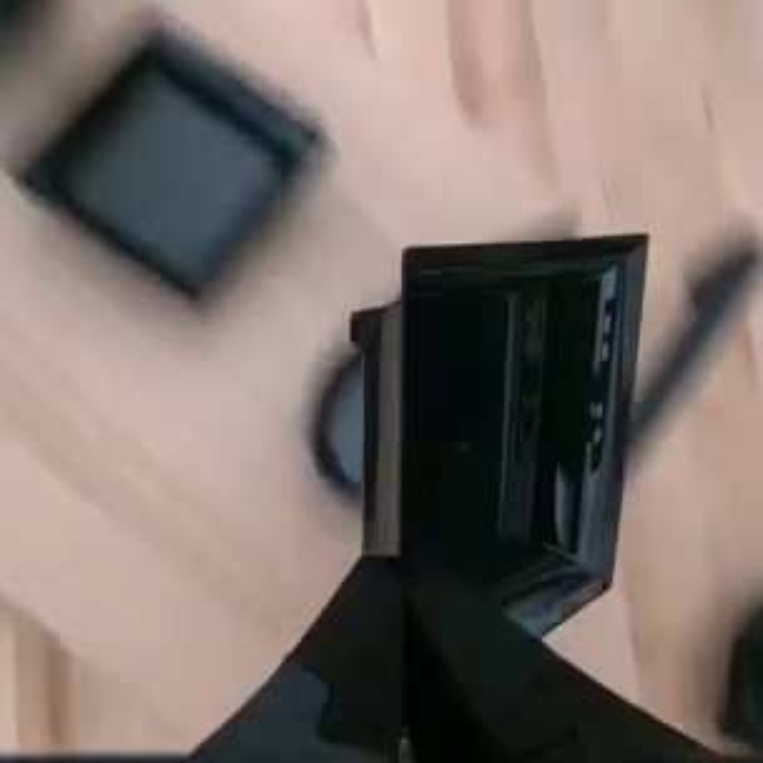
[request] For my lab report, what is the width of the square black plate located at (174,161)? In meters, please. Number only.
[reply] 0.057
